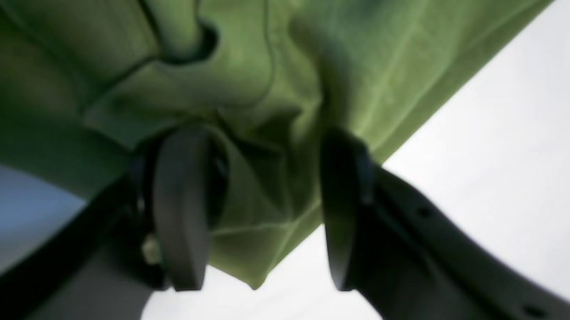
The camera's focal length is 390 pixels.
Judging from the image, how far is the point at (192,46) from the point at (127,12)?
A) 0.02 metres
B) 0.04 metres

A) 0.02 metres

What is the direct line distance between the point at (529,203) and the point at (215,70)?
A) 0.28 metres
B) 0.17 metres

B) 0.17 metres

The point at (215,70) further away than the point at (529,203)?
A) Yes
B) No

B) No

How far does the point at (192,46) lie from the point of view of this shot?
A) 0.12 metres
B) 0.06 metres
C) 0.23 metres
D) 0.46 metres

A) 0.12 metres

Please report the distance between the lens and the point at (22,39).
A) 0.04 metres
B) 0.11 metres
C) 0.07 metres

B) 0.11 metres

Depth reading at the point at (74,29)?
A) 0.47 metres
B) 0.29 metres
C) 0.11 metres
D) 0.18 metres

C) 0.11 metres

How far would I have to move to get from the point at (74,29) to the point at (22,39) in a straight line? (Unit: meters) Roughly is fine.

0.02 metres

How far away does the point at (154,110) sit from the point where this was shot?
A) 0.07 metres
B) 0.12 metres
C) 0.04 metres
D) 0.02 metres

B) 0.12 metres

